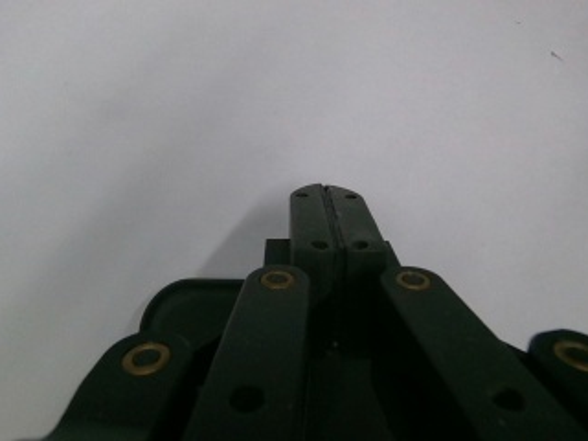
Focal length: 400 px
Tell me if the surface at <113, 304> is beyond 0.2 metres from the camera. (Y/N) N.
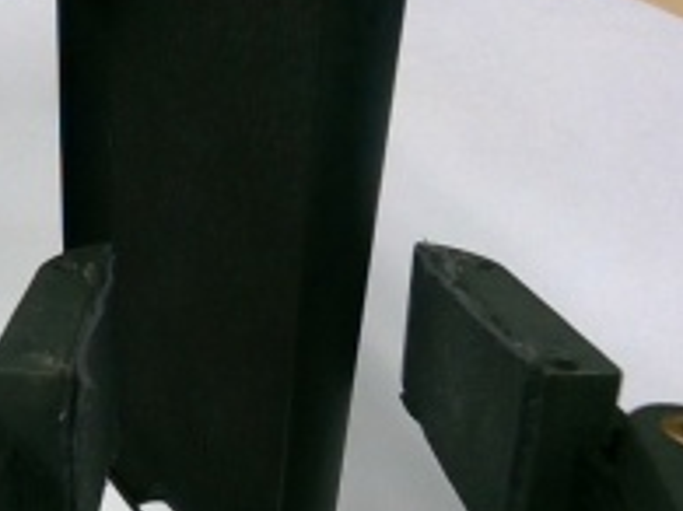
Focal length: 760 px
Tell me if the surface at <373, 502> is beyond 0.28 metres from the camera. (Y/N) N.
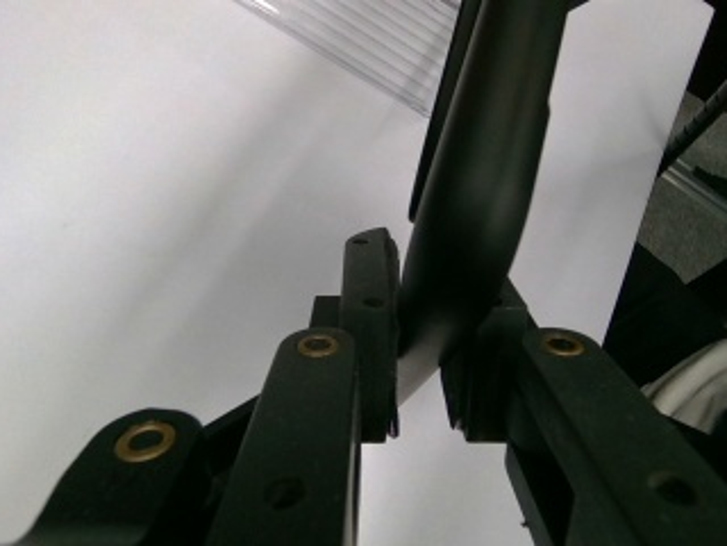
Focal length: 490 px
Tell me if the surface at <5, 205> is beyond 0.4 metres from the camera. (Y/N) N.
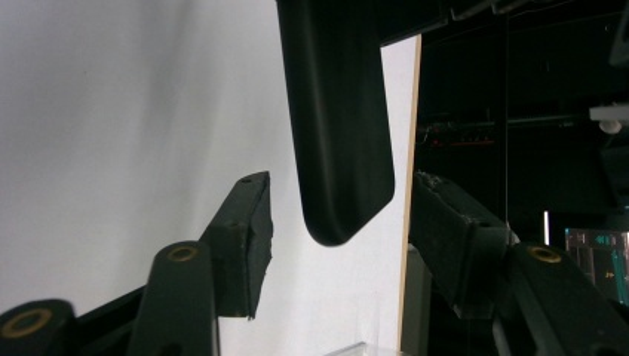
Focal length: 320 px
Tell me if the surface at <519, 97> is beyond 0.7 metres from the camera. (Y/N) Y.
